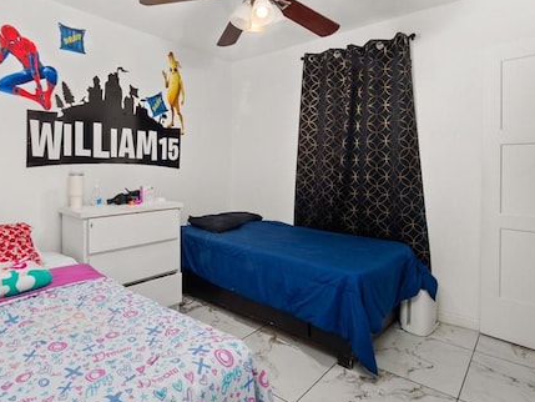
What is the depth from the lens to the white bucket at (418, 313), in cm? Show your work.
Edge pixels: (420, 290), (421, 336)
True size parallel to the image plane ≈ 33.4 cm
Size in pixels = sqrt((421 - 420)^2 + (336 - 290)^2) = 46 px
Focal length ≈ 350 px
Depth = focal length * true size / size in pixels = 350 * 33.4 / 46 = 254.1 cm
